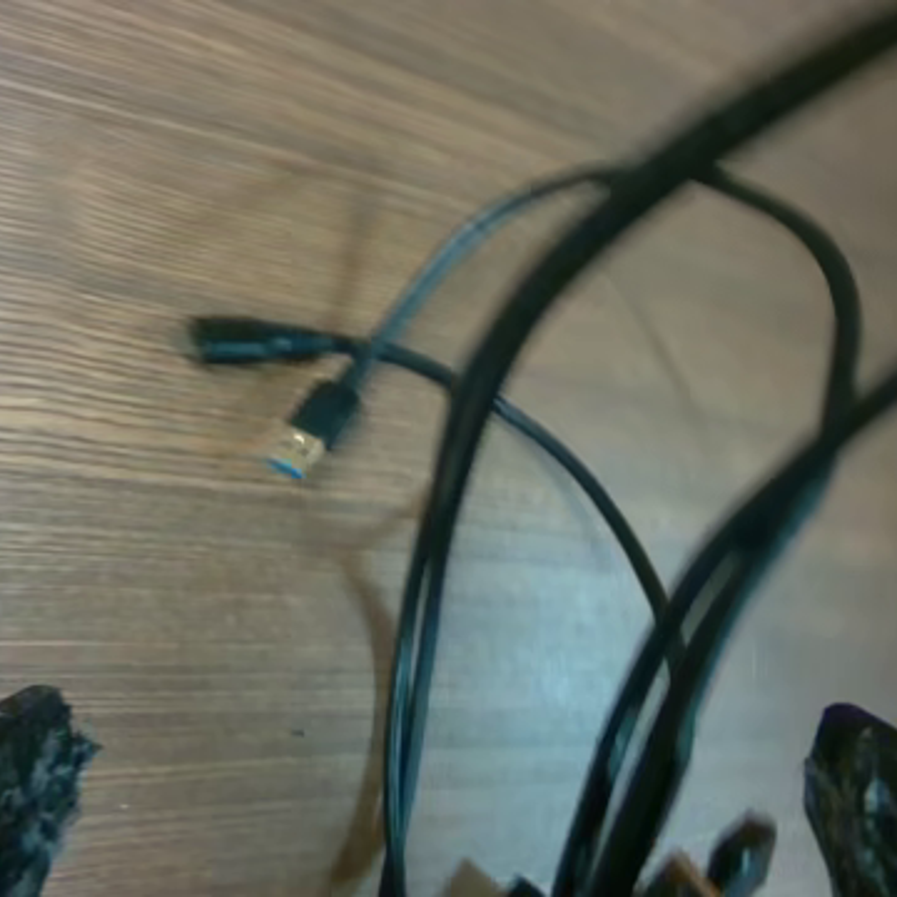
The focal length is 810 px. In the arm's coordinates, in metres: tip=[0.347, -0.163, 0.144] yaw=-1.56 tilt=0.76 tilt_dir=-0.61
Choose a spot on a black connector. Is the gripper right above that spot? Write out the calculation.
Black connector: pixel (232, 340)
Going straight down, the gripper lands at: (184, 631)
Gap right in the picture ≈ 0.009 m
Gap up in the picture ≈ 0.086 m
Picture right, in the arm's axes = (cos(yaw), sin(yaw)) = (cos(-1.56), sin(-1.56)) = (0.011, -1.000)
Picture up, in the arm's axes = (-sin(yaw), cos(yaw)) = (1.000, 0.011)
Move = gap right * picture right + gap up * picture up = 0.009 * (0.011, -1.000) + 0.086 * (1.000, 0.011) = (0.086, -0.008) m
New position = tip + move = (0.347, -0.163) + (0.086, -0.008) = (0.433, -0.171) m
Length of the move = sqrt(0.086^2 + (-0.008)^2) = 0.086 m
Lined up (within 0.02 m)? 0.086 >= 0.02, so no
